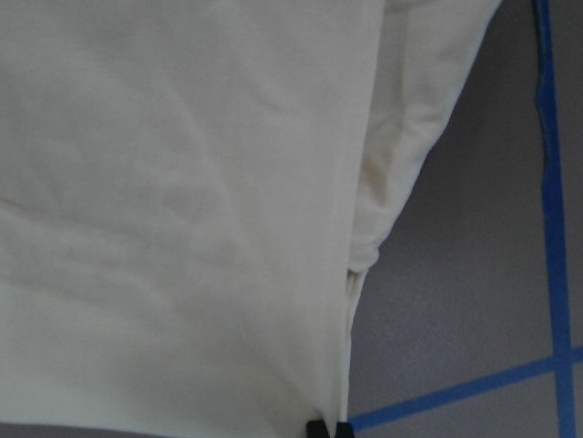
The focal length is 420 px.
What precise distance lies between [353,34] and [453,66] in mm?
42

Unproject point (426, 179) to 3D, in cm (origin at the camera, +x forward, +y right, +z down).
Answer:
(18.7, 6.0, -1.7)

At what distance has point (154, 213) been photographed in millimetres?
176

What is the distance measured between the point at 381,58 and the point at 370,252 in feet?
0.255

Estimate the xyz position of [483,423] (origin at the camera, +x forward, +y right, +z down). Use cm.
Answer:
(23.0, 10.5, 11.1)

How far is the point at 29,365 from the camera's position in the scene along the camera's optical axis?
18.5 centimetres

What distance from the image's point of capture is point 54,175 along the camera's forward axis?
169 mm

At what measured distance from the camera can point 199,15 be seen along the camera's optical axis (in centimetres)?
15.9

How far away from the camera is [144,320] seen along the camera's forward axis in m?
0.183

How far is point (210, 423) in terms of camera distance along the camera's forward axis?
0.607 feet

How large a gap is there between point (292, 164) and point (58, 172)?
94 millimetres

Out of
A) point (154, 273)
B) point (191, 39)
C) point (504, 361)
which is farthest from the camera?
point (504, 361)

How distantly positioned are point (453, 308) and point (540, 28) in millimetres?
129

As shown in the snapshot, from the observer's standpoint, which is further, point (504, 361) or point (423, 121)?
point (504, 361)

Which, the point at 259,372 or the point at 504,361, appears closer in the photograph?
the point at 259,372

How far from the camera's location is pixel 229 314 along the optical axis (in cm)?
18.0

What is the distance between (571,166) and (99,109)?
0.204 metres

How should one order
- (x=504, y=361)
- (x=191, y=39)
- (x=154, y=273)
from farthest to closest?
(x=504, y=361), (x=154, y=273), (x=191, y=39)

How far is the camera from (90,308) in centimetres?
18.2

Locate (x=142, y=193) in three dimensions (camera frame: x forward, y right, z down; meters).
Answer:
(0.173, -0.061, -0.010)

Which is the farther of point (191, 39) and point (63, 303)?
point (63, 303)

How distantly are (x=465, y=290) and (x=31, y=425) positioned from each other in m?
0.215

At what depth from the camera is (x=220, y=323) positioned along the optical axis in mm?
181
